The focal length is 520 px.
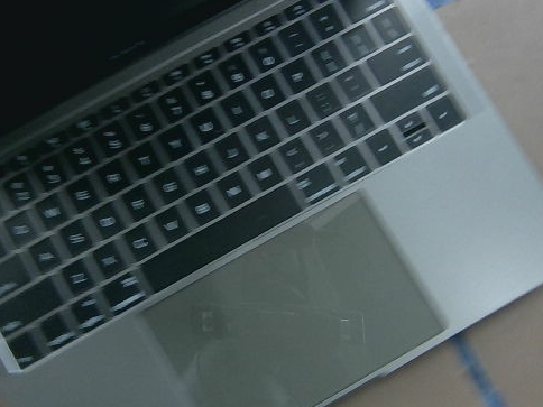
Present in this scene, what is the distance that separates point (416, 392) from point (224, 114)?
176 mm

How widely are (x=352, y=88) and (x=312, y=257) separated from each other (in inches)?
3.62

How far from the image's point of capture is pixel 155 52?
278 millimetres

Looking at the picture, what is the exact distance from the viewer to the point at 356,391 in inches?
10.75

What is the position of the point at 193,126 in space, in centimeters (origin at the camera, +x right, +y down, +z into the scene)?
(-4.1, -4.1, 27.4)

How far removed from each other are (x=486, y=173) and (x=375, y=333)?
10.3 cm

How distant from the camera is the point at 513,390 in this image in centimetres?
27.6

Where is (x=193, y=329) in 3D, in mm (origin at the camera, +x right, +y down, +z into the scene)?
(-40, 65, 270)

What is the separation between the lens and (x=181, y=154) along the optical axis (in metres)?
0.273

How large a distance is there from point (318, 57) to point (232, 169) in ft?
0.248

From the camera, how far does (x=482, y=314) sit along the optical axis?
274 millimetres

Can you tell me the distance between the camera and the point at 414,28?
0.925 ft

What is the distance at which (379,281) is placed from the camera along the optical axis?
27.2 centimetres

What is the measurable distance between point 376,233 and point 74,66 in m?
0.175

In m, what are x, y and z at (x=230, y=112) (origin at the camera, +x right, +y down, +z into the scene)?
(-0.022, -0.048, 0.275)

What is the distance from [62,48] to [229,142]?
9.2cm

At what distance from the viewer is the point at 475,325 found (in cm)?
27.6

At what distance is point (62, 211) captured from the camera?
27.0cm
